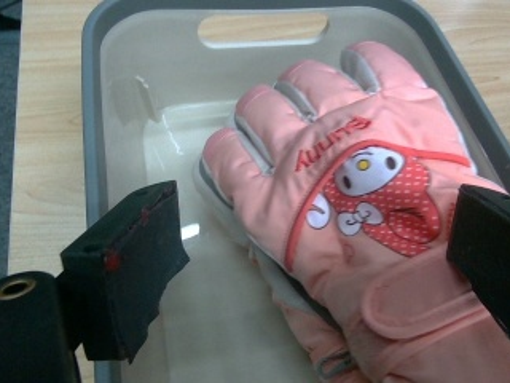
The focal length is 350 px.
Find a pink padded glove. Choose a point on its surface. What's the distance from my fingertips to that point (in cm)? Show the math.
Where the fingertips would meet: pixel (313, 214), depth: about 11.4 cm
Pink padded glove: pixel (337, 168), depth: about 11.6 cm
Ahead = object depth - fingertip depth = 11.6 - 11.4 = 0.2 cm
Right of the fingertips: about 0.8 cm
Down from the fingertips: about -1.5 cm
Total distance = sqrt(ahead^2 + right^2 + down^2) = sqrt(0.2^2 + 0.8^2 + (-1.5)^2) = 1.7 cm
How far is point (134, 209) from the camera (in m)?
0.081
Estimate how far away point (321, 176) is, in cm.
12.0
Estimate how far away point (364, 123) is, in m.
0.120
